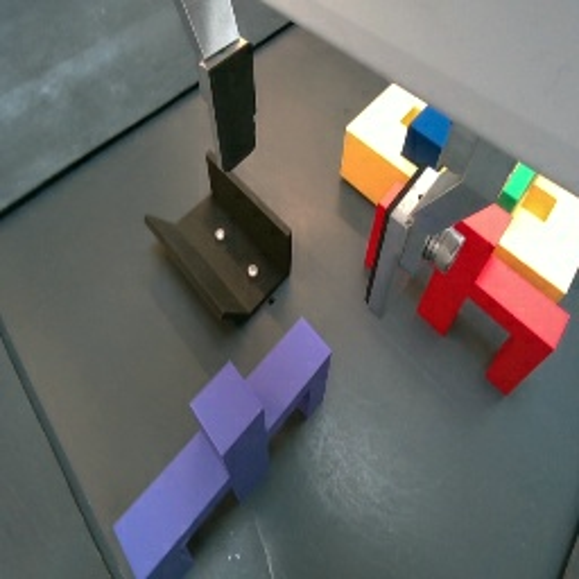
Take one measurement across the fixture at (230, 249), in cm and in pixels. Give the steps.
Actual size: about 12.1 cm
Edges: (191, 210), (273, 292)
Size in pixels = sqrt((273 - 191)^2 + (292 - 210)^2) = 116 px
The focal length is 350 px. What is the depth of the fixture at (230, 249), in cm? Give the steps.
Depth = focal length * actual size / size in pixels = 350 * 12.1 / 116 = 36.5 cm
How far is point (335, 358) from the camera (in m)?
0.323
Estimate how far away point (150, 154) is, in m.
0.442
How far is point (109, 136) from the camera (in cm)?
44.3
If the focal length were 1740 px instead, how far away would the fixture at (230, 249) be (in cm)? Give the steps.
Depth = focal length * actual size / size in pixels = 1740 * 12.1 / 116 = 181.5 cm
